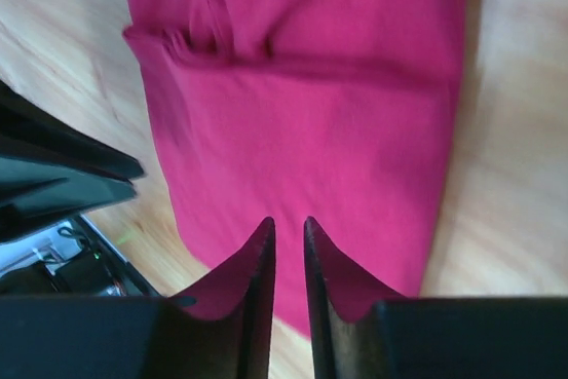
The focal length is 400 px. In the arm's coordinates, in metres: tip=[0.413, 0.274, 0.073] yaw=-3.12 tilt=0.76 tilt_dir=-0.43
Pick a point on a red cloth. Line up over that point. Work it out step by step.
Red cloth: at (296, 48)
Where the gripper would land: (354, 177)
Error right in the image ≈ -0.034 m
Error up in the image ≈ 0.051 m
Image right, in the arm's axes = (cos(yaw), sin(yaw)) = (cos(-3.12), sin(-3.12)) = (-1.000, -0.022)
Image up, in the arm's axes = (-sin(yaw), cos(yaw)) = (0.022, -1.000)
Move = error right × image right + error up × image up = -0.034 × (-1.000, -0.022) + 0.051 × (0.022, -1.000) = (0.035, -0.050) m
Goal = tip + move = (0.413, 0.274) + (0.035, -0.050) = (0.448, 0.224) m
Length of the move = √(0.035² + (-0.050)²) = 0.061 m
Lined up to begin with (within 0.02 m)? 0.061 ≥ 0.02, so no
